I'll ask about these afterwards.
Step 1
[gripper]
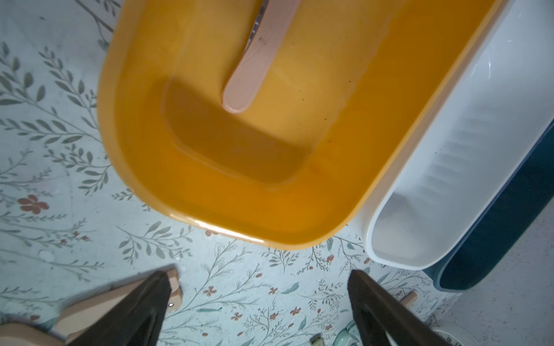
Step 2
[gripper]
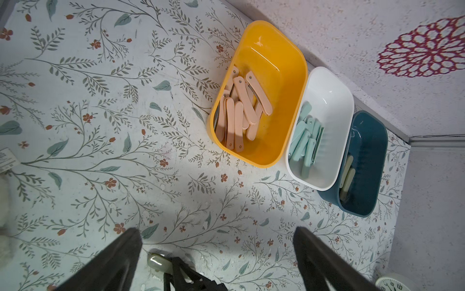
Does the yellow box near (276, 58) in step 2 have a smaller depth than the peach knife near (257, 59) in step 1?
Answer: No
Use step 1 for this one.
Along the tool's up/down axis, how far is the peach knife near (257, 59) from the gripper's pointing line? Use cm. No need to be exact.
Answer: Up by 9 centimetres
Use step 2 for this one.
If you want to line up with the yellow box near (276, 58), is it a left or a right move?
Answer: Right
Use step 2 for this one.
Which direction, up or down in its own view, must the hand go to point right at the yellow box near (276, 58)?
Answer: Up
